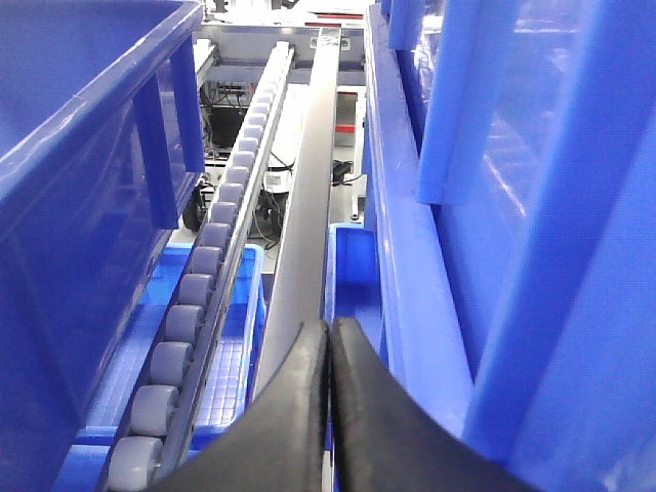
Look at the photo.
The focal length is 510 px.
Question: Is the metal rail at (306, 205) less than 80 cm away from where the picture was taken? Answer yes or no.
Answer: yes

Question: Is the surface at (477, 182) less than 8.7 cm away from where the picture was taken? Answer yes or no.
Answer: no

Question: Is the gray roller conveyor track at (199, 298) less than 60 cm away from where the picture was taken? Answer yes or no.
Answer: yes

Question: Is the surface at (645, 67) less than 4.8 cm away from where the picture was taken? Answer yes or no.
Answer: no

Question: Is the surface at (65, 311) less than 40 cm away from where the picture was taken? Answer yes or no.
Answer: yes

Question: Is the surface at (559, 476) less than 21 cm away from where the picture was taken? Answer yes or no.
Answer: yes

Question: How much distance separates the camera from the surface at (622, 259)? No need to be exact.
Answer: 10 cm

